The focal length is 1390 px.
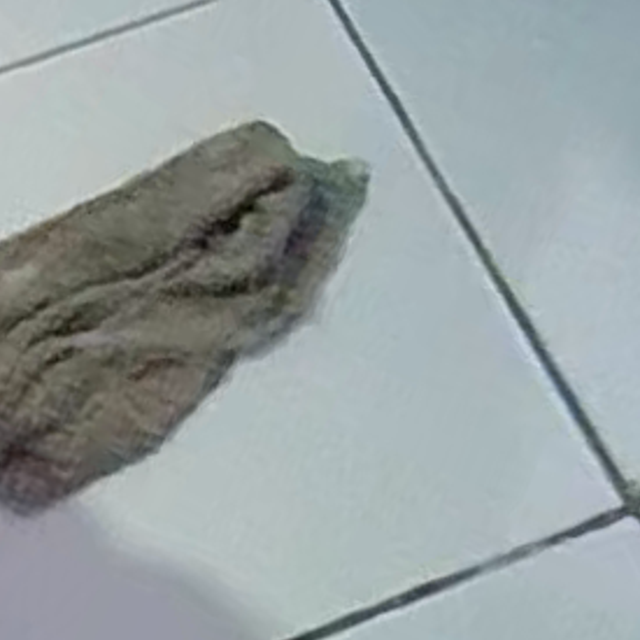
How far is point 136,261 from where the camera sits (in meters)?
0.557

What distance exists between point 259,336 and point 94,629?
0.131 metres

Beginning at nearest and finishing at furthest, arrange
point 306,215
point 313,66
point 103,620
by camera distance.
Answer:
point 103,620 < point 306,215 < point 313,66

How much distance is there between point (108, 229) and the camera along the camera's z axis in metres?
0.563

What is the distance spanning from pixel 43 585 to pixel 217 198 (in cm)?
17.3

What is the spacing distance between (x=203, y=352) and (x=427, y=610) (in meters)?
0.131

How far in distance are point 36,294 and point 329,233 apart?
119 millimetres

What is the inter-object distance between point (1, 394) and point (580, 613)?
0.228 m

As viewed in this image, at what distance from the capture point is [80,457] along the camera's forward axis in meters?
0.521

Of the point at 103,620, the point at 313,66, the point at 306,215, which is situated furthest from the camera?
the point at 313,66

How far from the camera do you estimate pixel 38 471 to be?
0.518m

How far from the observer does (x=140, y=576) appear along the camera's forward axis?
500 millimetres

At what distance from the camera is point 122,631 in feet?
1.603

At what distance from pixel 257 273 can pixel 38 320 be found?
88 mm

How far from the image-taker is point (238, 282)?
550 millimetres

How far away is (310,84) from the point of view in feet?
2.146

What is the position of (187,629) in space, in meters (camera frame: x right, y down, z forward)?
(-0.047, 0.109, 0.488)

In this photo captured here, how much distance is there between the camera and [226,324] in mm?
544

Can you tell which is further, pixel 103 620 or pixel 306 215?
pixel 306 215

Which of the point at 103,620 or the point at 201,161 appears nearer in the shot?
the point at 103,620

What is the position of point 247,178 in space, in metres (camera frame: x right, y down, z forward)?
(-0.030, -0.058, 0.575)

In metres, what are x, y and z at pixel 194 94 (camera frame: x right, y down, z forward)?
(-0.061, -0.109, 0.672)
